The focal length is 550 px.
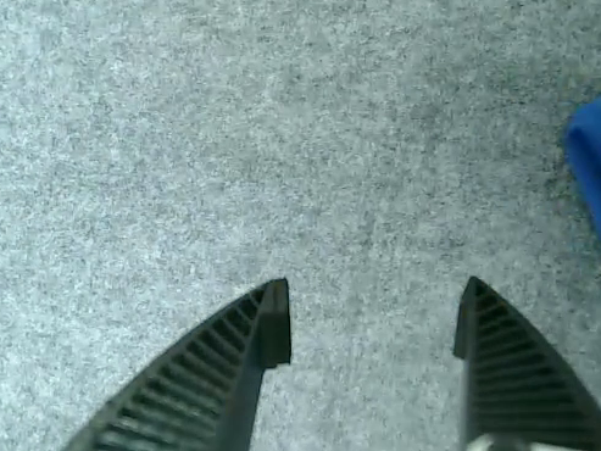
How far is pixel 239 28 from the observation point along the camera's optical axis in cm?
27.8

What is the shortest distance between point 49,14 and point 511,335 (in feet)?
0.939

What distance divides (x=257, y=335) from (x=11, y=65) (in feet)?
0.840

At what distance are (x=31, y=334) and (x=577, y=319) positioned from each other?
0.918 feet

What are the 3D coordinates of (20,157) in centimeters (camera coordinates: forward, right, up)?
(30.0, -15.0, 3.6)

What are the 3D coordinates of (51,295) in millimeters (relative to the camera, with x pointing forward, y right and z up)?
(302, -132, -37)

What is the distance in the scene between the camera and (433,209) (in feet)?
0.879

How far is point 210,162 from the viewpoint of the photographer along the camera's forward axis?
283 millimetres

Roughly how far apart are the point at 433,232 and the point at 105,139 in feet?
0.577

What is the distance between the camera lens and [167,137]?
0.939ft

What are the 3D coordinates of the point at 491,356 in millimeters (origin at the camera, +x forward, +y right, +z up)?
(102, 36, -24)

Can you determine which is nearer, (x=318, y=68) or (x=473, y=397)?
(x=473, y=397)

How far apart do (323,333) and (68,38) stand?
0.203m

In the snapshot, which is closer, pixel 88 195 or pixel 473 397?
pixel 473 397

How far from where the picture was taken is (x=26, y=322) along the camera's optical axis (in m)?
0.305

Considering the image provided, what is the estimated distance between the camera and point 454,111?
0.263 m

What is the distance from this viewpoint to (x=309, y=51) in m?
0.273

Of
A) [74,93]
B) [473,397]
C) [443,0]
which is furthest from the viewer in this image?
[74,93]

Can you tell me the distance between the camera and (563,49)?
255 millimetres

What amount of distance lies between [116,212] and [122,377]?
0.087m

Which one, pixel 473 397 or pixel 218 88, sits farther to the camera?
pixel 218 88

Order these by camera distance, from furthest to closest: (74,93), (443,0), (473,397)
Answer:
(74,93)
(443,0)
(473,397)

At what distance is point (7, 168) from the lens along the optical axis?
0.989 ft
